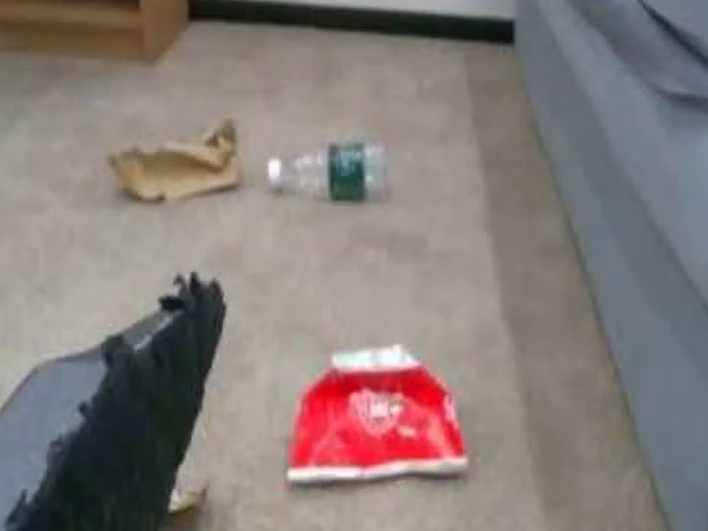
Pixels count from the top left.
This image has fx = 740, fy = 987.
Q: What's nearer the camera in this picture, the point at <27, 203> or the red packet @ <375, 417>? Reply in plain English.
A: Checking the point at <27, 203> against the red packet @ <375, 417>, the one with less depth is the red packet @ <375, 417>.
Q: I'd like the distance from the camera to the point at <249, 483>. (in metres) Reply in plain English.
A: The point at <249, 483> is at a depth of 0.679 m.
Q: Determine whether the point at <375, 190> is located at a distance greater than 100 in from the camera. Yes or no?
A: No
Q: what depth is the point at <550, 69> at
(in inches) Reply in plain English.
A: The point at <550, 69> has a depth from the camera of 47.7 in.
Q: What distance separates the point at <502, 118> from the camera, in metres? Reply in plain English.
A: The camera sees the point at <502, 118> at a depth of 1.444 m.
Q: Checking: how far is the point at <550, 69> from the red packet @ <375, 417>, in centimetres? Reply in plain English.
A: The Euclidean distance from the point at <550, 69> to the red packet @ <375, 417> measures 70.8 cm.
